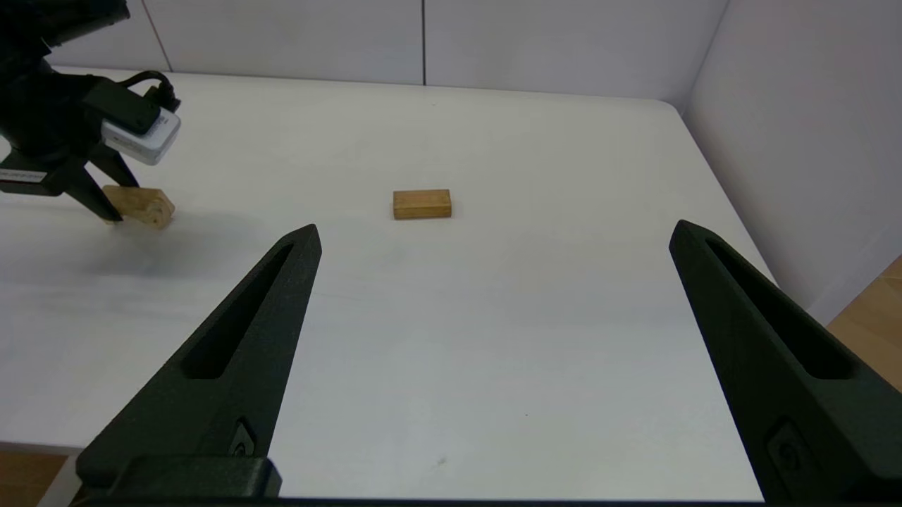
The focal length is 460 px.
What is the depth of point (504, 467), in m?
0.283
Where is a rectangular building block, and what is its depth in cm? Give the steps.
Pixel: (422, 204)
Edges: (393, 206), (451, 203)
Apparent size = √((451 - 393)² + (206 - 203)²) = 58 px
Actual size ≈ 5.8 cm
Distance from the camera = focal length × actual size / apparent size = 460 × 5.8 / 58 = 46.0 cm
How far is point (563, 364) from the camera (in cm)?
33.6
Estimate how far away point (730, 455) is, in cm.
28.9
